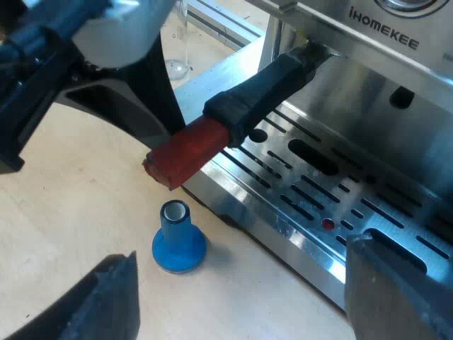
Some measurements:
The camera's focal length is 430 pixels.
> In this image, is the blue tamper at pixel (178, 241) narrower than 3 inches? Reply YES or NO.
YES
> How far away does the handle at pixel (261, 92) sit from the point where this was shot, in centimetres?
Approx. 25.7 centimetres
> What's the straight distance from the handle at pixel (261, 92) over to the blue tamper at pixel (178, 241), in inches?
Approx. 6.8 inches
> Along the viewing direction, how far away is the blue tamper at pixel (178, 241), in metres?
Approx. 0.378 metres
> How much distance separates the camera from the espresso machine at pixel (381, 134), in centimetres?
Approx. 39.9 centimetres
